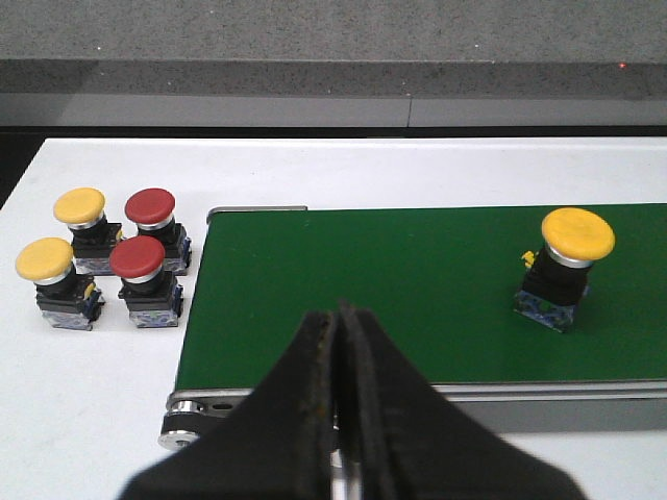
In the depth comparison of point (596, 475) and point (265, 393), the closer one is point (265, 393).
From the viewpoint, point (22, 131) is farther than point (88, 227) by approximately 18.9 cm.
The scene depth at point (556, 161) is 54.9 cm.
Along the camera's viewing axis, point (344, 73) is 52.2 cm out.
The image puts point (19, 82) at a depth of 53.8 cm.
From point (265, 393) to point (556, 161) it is 53.9 cm.
